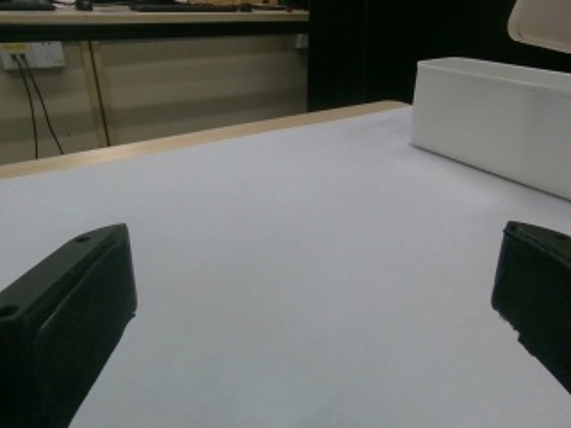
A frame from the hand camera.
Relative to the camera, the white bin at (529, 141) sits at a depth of 37 cm.
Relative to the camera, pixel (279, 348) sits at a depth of 20 cm.
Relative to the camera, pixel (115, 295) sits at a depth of 8 cm.
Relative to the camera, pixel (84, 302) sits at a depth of 7 cm.
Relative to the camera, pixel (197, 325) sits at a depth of 21 cm.
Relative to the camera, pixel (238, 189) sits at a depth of 36 cm.
